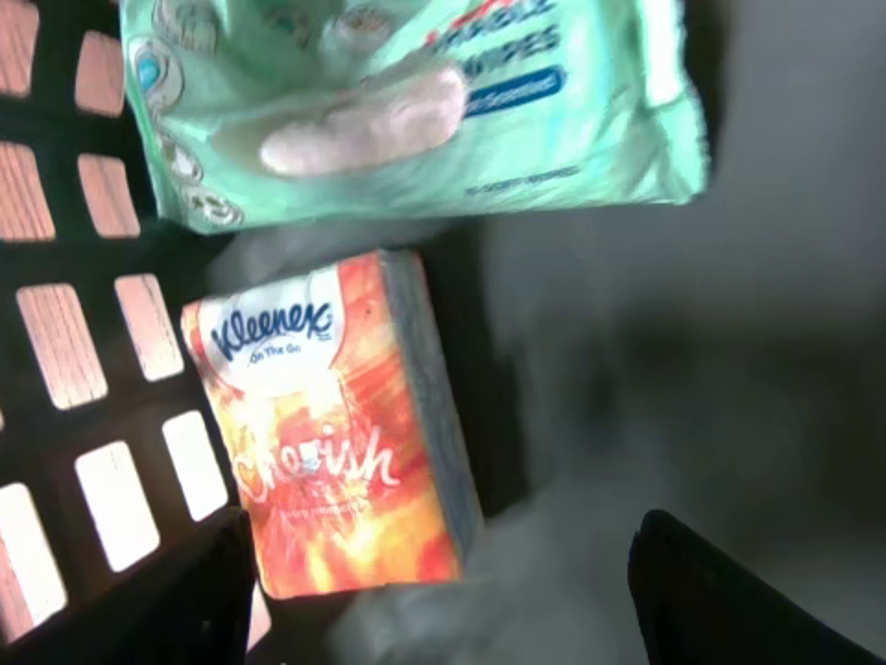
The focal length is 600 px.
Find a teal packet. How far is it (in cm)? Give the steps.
Location: (333, 109)
Edge pixels: (135, 116), (700, 116)
Size in the image = 700 - 135 = 565 px
Real size ≈ 10.8 cm
Distance = focal length · real size / size in the image = 600 · 10.8 / 565 = 11.5 cm
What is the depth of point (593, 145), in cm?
11.1
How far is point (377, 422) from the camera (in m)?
0.13
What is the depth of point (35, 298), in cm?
11.9
